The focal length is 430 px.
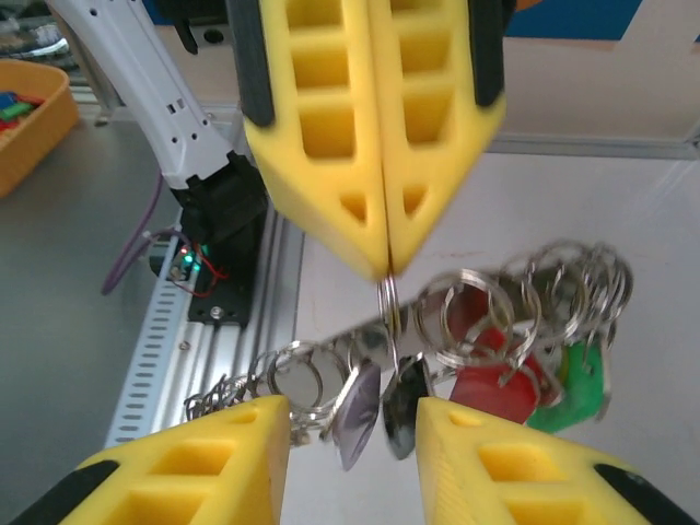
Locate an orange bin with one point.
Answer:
(27, 115)

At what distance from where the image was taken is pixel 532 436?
72 mm

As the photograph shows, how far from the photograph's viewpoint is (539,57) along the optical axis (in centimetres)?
64.6

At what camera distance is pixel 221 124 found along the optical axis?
0.684m

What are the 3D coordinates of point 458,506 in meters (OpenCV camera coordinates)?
(0.016, 0.034, 0.060)

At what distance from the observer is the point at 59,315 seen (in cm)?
48.8

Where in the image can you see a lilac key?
(358, 418)

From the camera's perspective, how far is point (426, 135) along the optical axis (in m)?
0.087

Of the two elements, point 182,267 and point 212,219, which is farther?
point 182,267

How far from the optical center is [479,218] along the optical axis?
0.589 m

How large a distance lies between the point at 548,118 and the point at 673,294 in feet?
1.192

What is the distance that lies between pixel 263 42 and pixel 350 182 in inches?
1.15

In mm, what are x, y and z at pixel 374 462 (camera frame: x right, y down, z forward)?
(26, 191, 409)

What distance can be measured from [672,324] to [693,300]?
0.174ft

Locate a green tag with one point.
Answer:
(574, 396)

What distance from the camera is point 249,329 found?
0.488 m

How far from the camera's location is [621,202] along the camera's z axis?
61.3cm

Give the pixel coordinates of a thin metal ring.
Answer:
(386, 298)

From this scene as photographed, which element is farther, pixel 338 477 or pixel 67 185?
pixel 67 185

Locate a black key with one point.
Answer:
(407, 410)

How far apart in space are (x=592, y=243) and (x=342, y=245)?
0.582 metres
